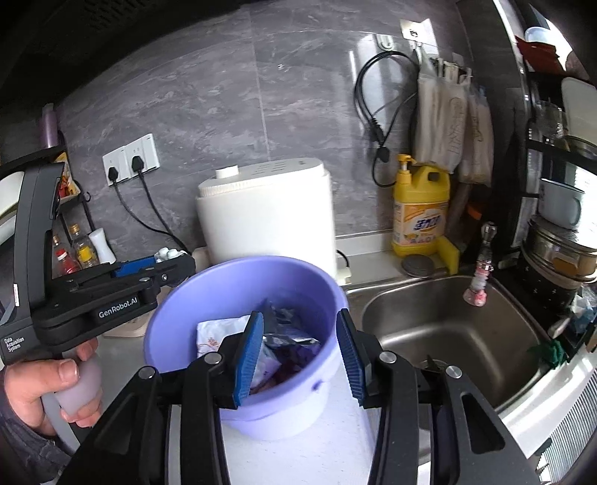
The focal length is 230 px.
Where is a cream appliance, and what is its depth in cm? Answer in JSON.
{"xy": [268, 207], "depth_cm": 27.7}
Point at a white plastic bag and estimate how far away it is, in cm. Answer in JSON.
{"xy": [475, 167], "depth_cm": 38.7}
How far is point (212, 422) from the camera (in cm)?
4.8
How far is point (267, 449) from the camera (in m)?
0.203
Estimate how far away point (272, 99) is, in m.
0.395
